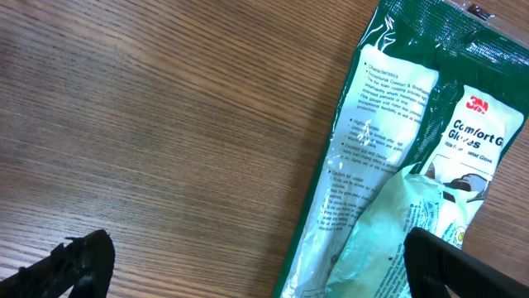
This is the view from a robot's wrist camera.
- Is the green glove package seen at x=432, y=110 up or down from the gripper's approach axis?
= up
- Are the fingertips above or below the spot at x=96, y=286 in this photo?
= above
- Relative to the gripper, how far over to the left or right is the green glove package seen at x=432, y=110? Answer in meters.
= right by 0.106
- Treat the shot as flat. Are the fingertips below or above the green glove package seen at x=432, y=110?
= below
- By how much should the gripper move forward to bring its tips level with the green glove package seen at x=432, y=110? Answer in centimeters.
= 9.0
